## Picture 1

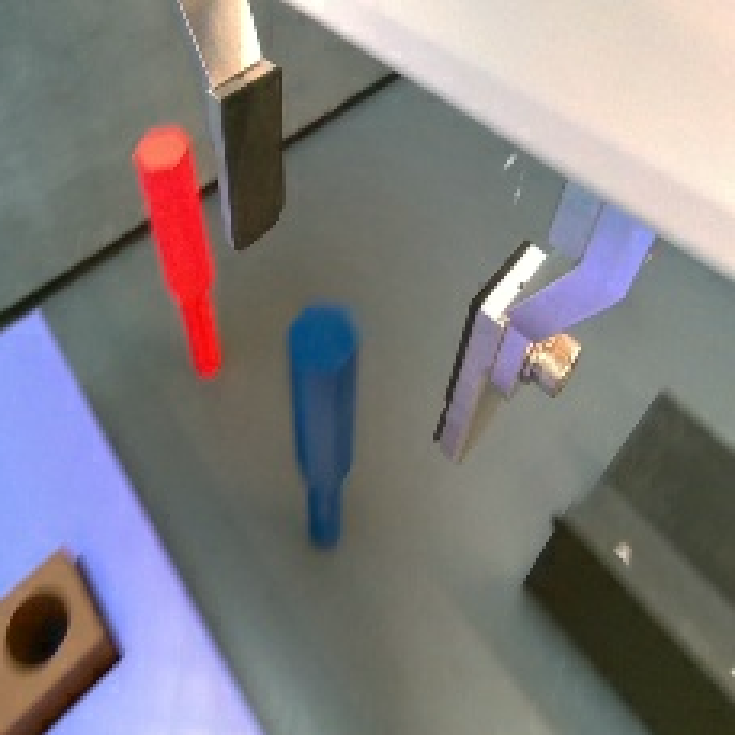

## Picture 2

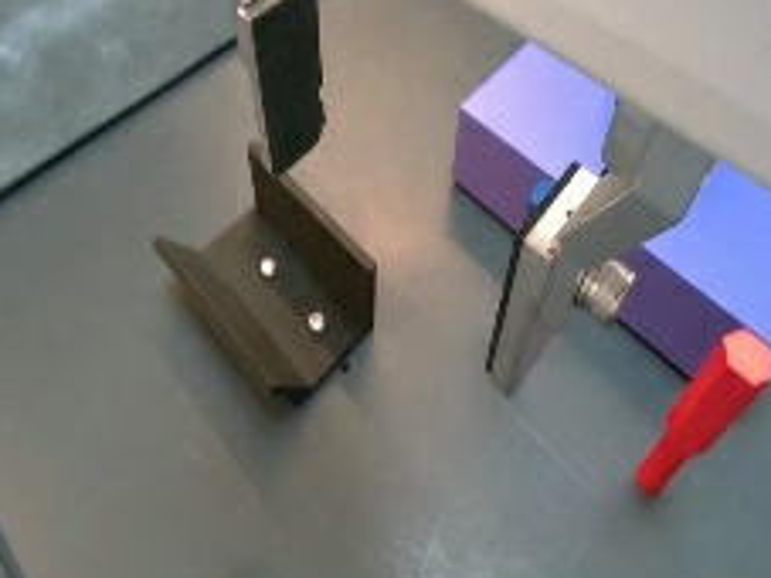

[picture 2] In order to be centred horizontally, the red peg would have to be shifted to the left.
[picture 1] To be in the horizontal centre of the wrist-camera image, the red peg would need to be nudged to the right.
